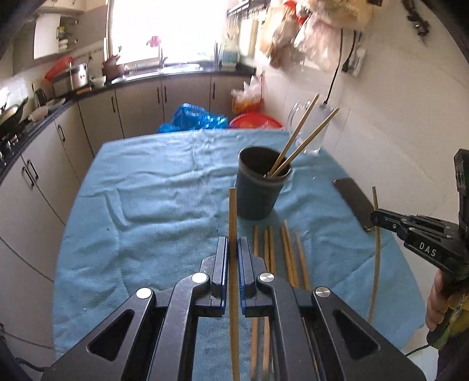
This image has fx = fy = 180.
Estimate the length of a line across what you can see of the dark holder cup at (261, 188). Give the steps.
Real size ≈ 12.2 cm
Edge pixels: (258, 219), (266, 147)
Size in the image = √((266 - 258)² + (219 - 147)²) = 72 px
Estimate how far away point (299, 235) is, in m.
0.29
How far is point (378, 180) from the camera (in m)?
0.45
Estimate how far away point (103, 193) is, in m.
0.31
